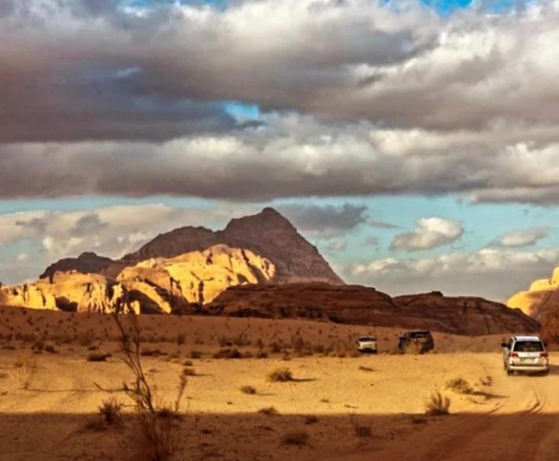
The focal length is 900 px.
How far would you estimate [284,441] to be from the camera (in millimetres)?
16953

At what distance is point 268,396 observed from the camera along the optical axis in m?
26.8

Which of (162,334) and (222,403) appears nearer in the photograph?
(222,403)

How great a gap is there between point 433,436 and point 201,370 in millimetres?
18871

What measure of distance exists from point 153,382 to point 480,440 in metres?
14.3

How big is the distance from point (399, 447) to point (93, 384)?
13.1 metres

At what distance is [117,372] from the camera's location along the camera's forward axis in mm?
32656

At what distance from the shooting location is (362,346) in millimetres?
57156

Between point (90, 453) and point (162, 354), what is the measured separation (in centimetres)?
3316

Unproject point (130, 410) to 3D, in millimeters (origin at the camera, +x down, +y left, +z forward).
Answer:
(4217, 3497, 21078)

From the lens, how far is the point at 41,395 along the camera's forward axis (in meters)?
24.1

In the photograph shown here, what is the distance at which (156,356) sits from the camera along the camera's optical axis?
44.7m

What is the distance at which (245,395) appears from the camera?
2661cm

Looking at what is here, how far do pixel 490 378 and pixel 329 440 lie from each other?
1902 centimetres

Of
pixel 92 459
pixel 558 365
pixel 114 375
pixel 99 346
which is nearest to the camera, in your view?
pixel 92 459

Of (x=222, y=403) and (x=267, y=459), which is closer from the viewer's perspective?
(x=267, y=459)

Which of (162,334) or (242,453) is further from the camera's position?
(162,334)

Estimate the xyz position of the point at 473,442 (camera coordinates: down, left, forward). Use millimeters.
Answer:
(3911, -3581, 16578)

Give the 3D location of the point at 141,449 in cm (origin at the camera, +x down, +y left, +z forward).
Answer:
(337, 213, 1384)

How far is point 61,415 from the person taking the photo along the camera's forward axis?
20.2m

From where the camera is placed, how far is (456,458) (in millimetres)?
14688

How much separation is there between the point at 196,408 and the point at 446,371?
1973cm

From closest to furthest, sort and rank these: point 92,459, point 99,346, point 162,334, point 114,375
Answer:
point 92,459 < point 114,375 < point 99,346 < point 162,334
